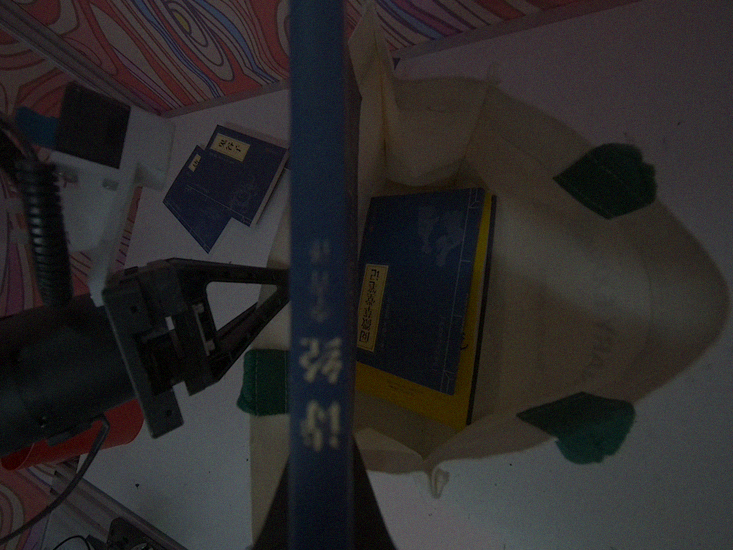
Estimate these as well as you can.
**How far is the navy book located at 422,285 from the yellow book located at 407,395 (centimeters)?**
10.4 centimeters.

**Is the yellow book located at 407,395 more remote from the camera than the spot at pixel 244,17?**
No.

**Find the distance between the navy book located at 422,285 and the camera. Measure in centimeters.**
32.5 centimeters.

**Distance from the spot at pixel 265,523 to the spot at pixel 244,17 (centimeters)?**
59.5 centimeters.

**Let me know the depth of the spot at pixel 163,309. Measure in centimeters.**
14.6 centimeters.

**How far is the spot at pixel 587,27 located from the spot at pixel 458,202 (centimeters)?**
28.4 centimeters.

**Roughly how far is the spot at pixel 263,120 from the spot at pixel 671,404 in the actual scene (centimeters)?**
63.7 centimeters.

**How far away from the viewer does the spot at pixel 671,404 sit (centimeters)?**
30.8 centimeters.

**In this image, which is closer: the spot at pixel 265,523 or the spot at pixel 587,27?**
The spot at pixel 265,523.

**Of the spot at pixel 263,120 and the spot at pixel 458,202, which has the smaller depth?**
The spot at pixel 458,202.

